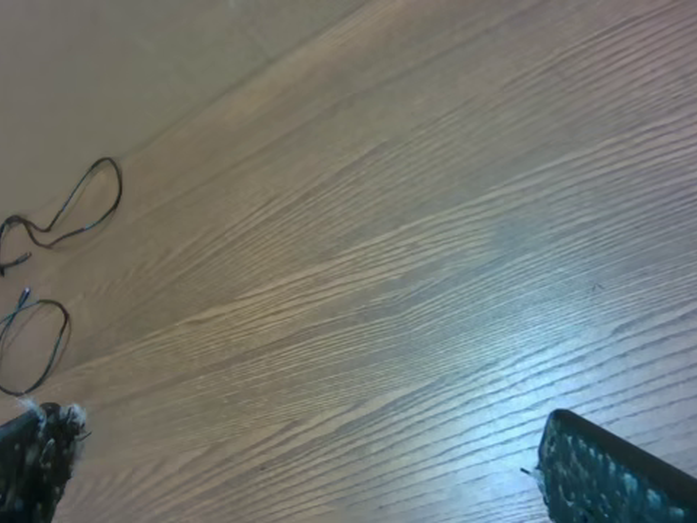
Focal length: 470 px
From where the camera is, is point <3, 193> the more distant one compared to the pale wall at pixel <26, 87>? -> yes
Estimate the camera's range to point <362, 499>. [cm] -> Roughly 41.9 cm from the viewpoint.
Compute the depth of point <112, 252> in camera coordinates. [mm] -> I'd say 722 mm.
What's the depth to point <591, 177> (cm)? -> It's 44.2 cm away.
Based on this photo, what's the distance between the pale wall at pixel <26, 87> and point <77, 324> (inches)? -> roughly 14.6 in
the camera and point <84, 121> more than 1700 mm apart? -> no
